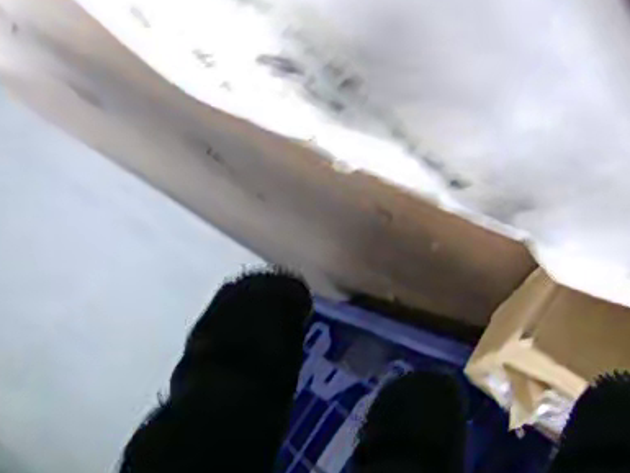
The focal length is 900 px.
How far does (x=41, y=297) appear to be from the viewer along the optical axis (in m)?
0.942

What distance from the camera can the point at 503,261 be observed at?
284 mm

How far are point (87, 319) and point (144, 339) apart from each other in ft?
0.253

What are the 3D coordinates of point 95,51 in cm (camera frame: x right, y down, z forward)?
(-11.0, -9.3, 44.7)

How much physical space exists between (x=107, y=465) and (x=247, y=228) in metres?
0.307

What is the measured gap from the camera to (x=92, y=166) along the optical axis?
3.168 ft

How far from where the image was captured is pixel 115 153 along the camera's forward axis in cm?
85.6

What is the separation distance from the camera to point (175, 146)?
547 millimetres

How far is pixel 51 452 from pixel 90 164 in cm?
29.9

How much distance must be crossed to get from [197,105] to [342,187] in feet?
0.287

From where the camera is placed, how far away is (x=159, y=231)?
89.7cm

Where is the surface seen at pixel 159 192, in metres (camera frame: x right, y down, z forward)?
(-0.157, -0.046, 0.903)

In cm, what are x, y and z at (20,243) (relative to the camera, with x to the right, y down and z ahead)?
(-32.0, 0.6, 98.0)

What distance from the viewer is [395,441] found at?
0.128 metres

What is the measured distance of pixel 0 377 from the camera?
3.054 feet

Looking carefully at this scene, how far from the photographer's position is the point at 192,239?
87.5 centimetres
